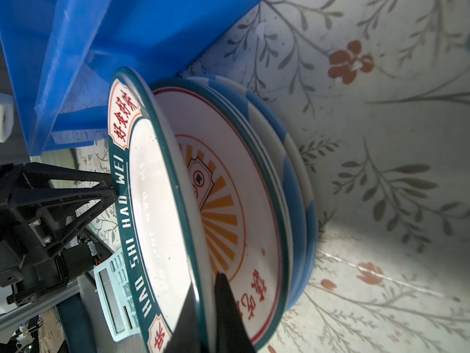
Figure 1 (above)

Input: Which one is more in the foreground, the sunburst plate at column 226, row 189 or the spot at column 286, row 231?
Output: the spot at column 286, row 231
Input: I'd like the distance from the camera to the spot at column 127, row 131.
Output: 157 millimeters
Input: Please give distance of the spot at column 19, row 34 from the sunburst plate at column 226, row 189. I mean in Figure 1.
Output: 369 millimeters
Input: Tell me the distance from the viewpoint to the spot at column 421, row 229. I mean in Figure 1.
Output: 103 millimeters
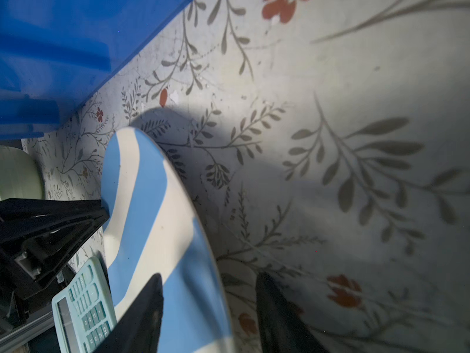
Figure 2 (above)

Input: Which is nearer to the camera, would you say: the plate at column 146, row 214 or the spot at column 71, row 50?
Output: the spot at column 71, row 50
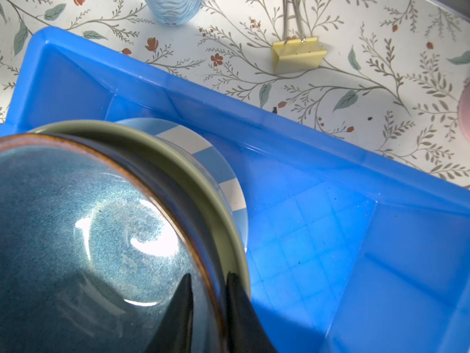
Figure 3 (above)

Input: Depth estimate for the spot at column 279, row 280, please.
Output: 245 millimeters
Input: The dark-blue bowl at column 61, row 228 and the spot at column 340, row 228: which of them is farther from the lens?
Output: the spot at column 340, row 228
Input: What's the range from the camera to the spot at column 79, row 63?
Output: 151 millimeters
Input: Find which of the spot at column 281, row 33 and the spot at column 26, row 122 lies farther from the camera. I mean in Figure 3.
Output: the spot at column 281, row 33
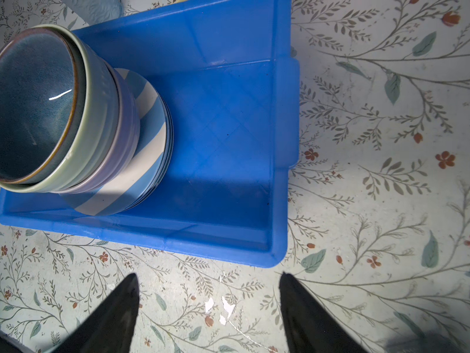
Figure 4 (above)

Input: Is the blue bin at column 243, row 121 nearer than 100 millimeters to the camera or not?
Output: no
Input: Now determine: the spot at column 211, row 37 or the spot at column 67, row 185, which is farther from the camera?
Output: the spot at column 211, row 37
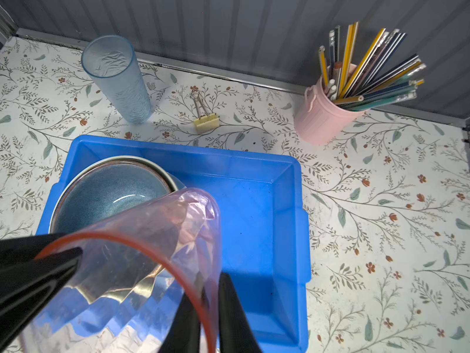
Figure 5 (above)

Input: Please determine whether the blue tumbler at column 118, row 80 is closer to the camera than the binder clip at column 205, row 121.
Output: yes
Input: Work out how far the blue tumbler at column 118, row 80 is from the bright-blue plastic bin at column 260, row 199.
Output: 311 millimeters
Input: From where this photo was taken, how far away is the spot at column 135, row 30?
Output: 434 millimeters
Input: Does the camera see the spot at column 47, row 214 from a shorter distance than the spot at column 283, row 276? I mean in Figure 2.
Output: no
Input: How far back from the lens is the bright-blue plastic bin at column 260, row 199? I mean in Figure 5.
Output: 393 millimeters
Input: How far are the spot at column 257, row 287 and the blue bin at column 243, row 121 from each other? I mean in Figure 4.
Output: 202 millimeters
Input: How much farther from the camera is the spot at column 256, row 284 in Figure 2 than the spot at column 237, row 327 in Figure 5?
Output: 34 millimeters
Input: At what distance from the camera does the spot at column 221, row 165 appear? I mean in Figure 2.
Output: 103 millimeters
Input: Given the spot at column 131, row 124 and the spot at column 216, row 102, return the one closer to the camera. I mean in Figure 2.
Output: the spot at column 216, row 102
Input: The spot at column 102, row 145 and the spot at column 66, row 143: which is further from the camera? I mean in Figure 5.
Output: the spot at column 66, row 143
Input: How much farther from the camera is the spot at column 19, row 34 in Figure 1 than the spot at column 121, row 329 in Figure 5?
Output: 133 millimeters
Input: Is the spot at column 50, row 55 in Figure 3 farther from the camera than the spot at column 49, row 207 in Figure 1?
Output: no
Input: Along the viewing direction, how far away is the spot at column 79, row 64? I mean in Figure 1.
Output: 99 millimeters
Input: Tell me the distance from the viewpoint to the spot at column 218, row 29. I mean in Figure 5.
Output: 411 millimeters
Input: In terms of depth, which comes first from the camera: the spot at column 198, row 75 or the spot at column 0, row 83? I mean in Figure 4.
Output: the spot at column 0, row 83
